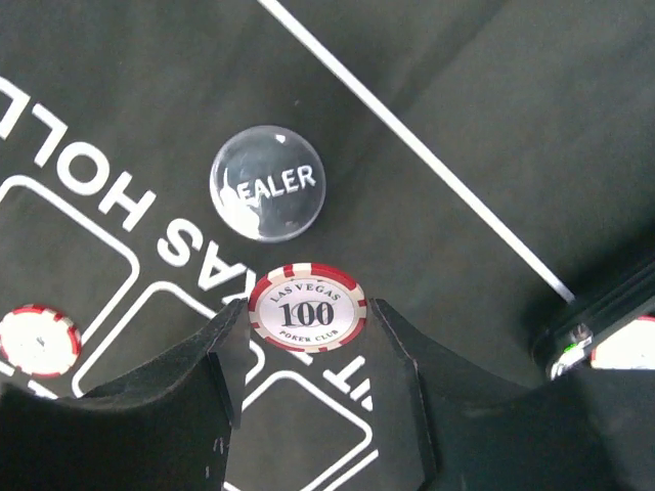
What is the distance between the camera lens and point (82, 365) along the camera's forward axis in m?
0.232

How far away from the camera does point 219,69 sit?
0.178 metres

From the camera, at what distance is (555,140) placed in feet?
0.621

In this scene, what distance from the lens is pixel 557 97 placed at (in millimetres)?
183

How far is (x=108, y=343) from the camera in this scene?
226 millimetres

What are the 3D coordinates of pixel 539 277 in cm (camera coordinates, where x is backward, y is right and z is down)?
(-21.3, 10.1, 1.5)

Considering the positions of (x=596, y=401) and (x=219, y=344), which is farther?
(x=219, y=344)

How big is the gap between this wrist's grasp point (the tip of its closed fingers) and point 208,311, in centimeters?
9.0

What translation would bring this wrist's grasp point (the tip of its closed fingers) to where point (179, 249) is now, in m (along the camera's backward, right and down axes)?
(-0.058, -0.064, -0.019)

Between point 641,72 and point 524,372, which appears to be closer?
point 641,72

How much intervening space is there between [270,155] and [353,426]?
0.156 metres

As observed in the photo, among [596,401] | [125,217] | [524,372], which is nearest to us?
[596,401]

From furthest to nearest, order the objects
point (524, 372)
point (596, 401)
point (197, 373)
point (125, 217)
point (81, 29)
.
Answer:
point (524, 372), point (125, 217), point (81, 29), point (197, 373), point (596, 401)

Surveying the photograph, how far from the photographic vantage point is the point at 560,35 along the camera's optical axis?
174 millimetres

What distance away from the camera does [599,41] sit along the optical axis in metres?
0.175

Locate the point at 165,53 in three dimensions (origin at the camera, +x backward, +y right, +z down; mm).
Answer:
(-175, -65, -77)

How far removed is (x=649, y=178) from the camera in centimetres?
19.5

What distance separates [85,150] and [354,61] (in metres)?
0.121

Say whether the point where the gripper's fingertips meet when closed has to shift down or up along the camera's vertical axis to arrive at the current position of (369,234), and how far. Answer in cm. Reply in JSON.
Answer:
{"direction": "up", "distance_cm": 2.5}

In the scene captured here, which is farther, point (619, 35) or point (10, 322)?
point (10, 322)

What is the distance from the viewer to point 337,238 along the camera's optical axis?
0.673ft

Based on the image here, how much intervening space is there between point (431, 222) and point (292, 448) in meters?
0.154

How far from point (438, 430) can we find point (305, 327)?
0.342 ft

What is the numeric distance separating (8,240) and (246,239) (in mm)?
114

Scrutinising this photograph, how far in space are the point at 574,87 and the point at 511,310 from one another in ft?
0.340

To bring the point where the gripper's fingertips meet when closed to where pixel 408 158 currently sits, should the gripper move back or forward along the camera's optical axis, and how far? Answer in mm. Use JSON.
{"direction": "forward", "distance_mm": 43}

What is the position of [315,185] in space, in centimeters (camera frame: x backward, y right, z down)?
(-19.2, -0.5, -2.6)
